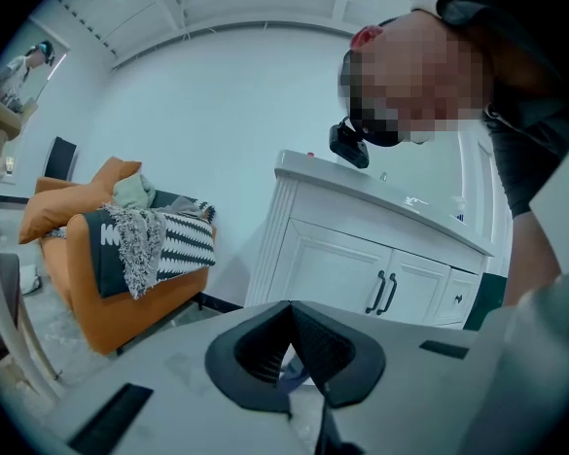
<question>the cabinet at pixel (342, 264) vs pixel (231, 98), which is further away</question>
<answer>pixel (231, 98)</answer>
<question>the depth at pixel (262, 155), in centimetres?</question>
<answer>The depth is 80.3 centimetres.</answer>
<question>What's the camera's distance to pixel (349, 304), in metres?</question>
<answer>It's roughly 0.331 metres from the lens.</answer>
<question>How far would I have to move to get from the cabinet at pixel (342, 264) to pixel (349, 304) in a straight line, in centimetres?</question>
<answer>~11.3 centimetres</answer>
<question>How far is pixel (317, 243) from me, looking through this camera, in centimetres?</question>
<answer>It's about 32.7 centimetres away.</answer>
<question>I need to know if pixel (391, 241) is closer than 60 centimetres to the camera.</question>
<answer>yep</answer>
